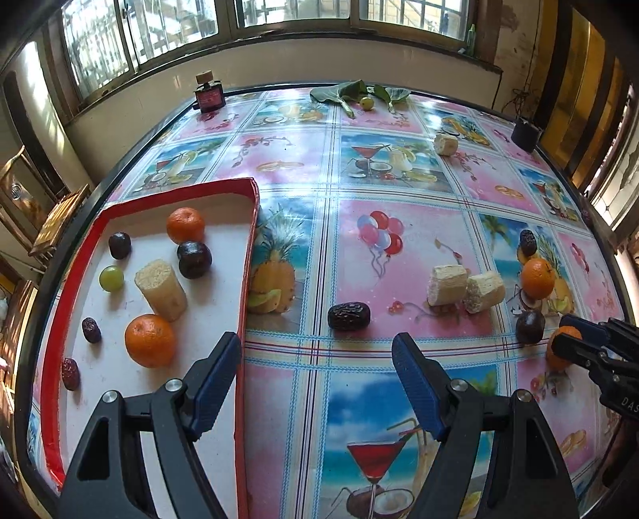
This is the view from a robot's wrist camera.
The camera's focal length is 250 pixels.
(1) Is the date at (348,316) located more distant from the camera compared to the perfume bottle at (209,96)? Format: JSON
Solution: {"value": false}
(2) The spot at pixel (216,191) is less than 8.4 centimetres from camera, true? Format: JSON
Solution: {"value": false}
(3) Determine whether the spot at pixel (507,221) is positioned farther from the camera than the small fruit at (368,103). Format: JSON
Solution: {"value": false}
